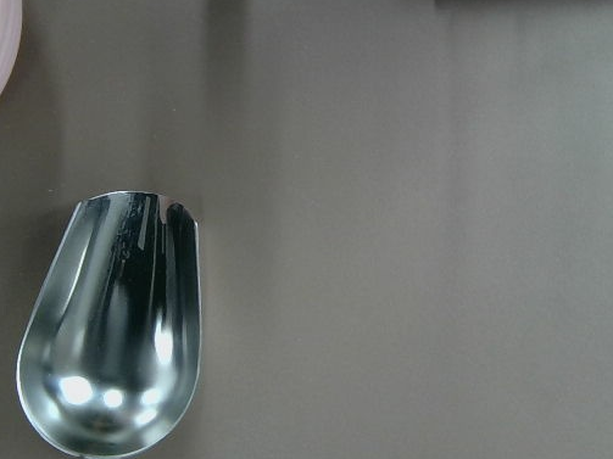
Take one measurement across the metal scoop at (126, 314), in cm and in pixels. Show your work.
Physical size ~ 14.9 cm
Opposite edges: (77, 454), (167, 198)
Size in pixels = sqrt((167 - 77)**2 + (454 - 198)**2) = 271 px
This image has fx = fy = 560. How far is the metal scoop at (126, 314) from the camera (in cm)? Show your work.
Distance from the camera = focal length * physical size / size in pixels = 560 * 14.9 / 271 = 30.8 cm
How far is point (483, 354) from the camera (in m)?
0.356
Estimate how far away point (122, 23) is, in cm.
34.2
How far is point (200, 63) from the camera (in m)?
0.345
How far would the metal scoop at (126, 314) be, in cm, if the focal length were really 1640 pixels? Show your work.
Distance from the camera = focal length * physical size / size in pixels = 1640 * 14.9 / 271 = 90.2 cm
